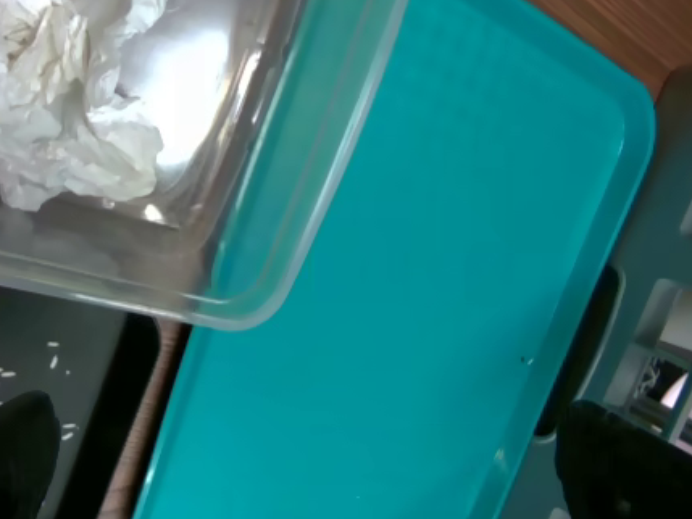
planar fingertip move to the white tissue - Left 9.6 centimetres and up 6.3 centimetres
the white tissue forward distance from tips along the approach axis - 12.3 centimetres
